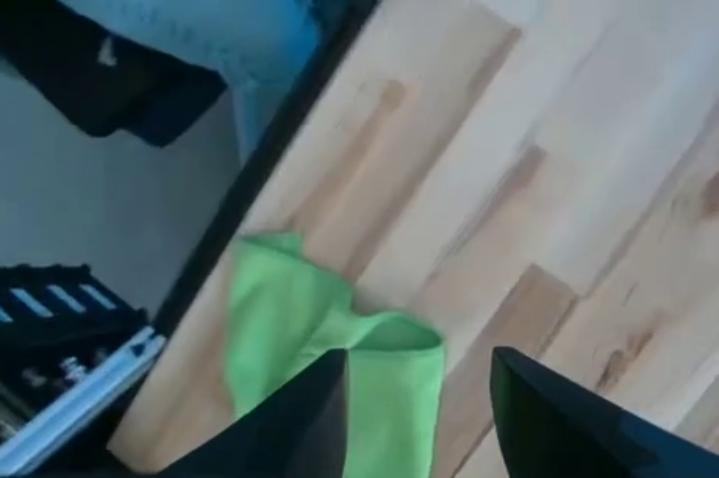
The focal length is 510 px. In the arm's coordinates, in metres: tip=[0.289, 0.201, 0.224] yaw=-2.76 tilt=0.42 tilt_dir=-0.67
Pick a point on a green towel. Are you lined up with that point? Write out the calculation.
Green towel: at (294, 319)
Going straight down, the gripper lands at: (464, 314)
Gap right in the picture ~ -0.114 m
Gap up in the picture ~ -0.006 m
Picture right, in the arm's axes = (cos(yaw), sin(yaw)) = (cos(-2.76), sin(-2.76)) = (-0.928, -0.372)
Picture up, in the arm's axes = (-sin(yaw), cos(yaw)) = (0.372, -0.928)
Move = gap right * picture right + gap up * picture up = -0.114 * (-0.928, -0.372) + (-0.006) * (0.372, -0.928) = (0.104, 0.048) m
New position = tip + move = (0.289, 0.201) + (0.104, 0.048) = (0.393, 0.249) m
Length of the move = sqrt(0.104**2 + 0.048**2) = 0.115 m
Lined up (within 0.02 m)? 0.115 >= 0.02, so no
